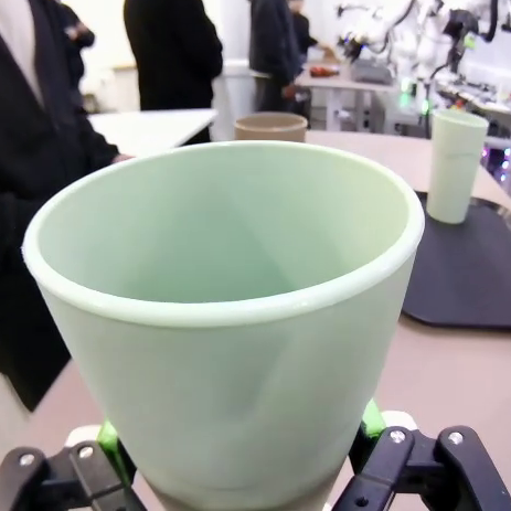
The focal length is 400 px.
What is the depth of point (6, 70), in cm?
42.6
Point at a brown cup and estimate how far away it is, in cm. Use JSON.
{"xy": [294, 130], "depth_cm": 42.1}
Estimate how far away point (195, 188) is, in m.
0.112
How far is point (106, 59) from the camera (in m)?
4.673
